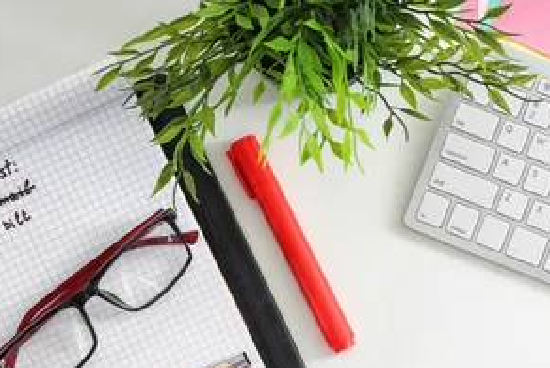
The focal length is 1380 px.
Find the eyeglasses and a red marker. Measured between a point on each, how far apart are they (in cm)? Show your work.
Eyeglasses: at (106, 280), depth: about 78.0 cm
Red marker: at (291, 240), depth: about 79.1 cm
Difference in the image plane: about 10.6 cm
Depth difference = 79.1 - 78.0 = 1.1 cm
Straight-line distance = sqrt(difference in the image plane^2 + depth difference^2) = sqrt(10.6^2 + 1.1^2) = 10.7 cm
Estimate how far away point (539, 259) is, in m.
0.80
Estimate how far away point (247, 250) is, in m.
0.79
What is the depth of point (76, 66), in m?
0.80
